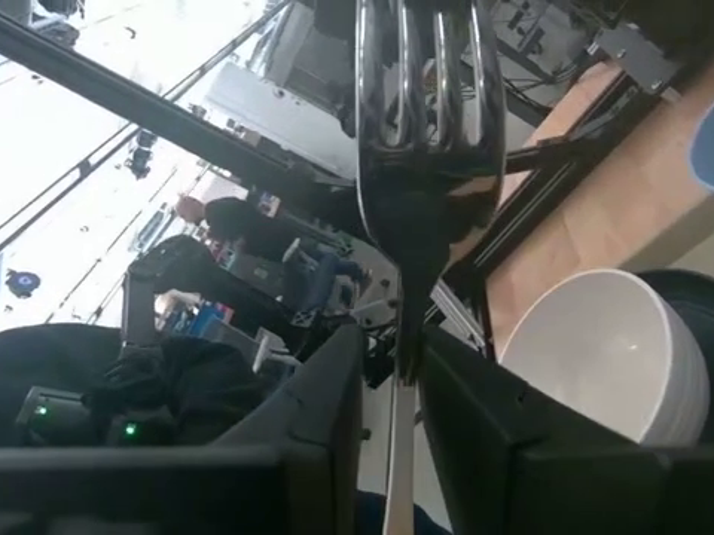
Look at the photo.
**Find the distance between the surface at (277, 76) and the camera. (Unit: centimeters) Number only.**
434.3

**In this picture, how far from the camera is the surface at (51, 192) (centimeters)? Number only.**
318.1

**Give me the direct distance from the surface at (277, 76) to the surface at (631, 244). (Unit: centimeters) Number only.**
438.0

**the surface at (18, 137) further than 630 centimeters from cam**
no

